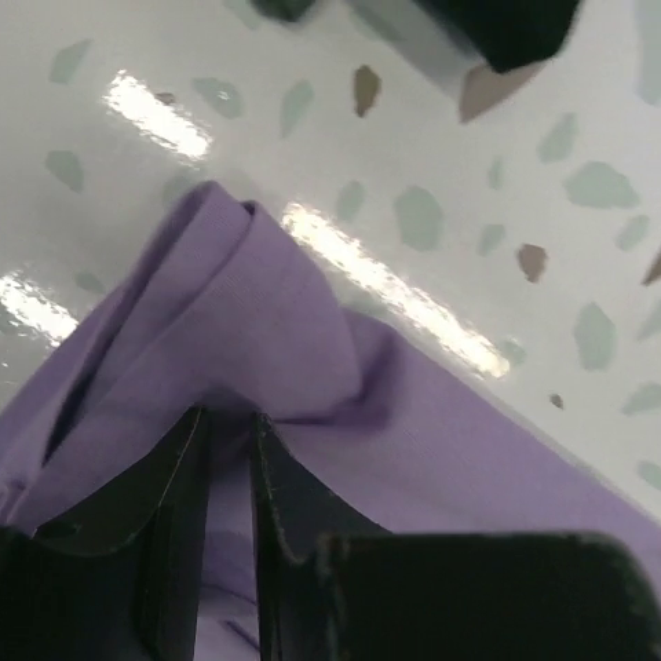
Prompt: Is the lavender cloth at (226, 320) beyond where the jaws end up after a 40 mm advance along their pointing direction?
Response: no

